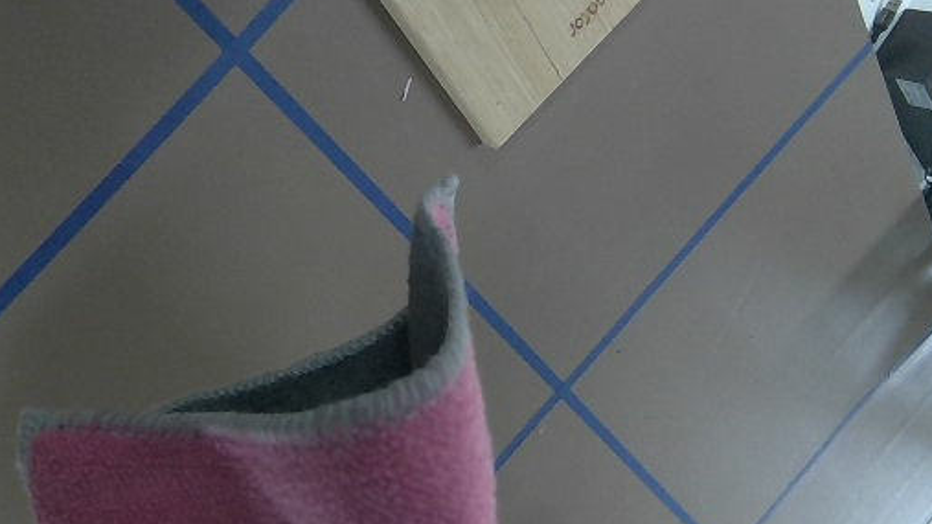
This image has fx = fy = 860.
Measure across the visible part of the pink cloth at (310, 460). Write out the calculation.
Physical span ≈ 9.5 cm
Edges: (31, 500), (488, 435)
Apparent span = √((488 - 31)² + (500 - 435)²) = 462 px
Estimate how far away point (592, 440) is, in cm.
74.3
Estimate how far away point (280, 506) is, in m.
0.157
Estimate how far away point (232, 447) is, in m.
0.157
